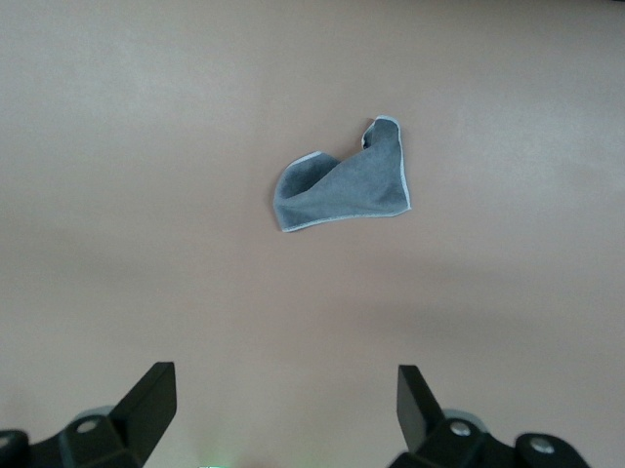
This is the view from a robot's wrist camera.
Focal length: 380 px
Input: Does the gap between the lens and pixel (360, 23) exceed 30 centimetres?
Output: Yes.
Input: I'd like the distance from the camera to the towel seen at (343, 185). Give it in centimeters. Tell me briefly.
Output: Somewhere near 52.4 centimetres.
Input: Determine whether pixel (543, 441) is positioned at a distance of less than 6 centimetres from the camera.
Output: No.
Input: quick q: pixel (393, 355) under 30 centimetres from the cam?
Output: No.
Input: From this vantage point, how far off is pixel (589, 94) in centimeters? Tell me briefly.
Output: It's 55.4 centimetres away.
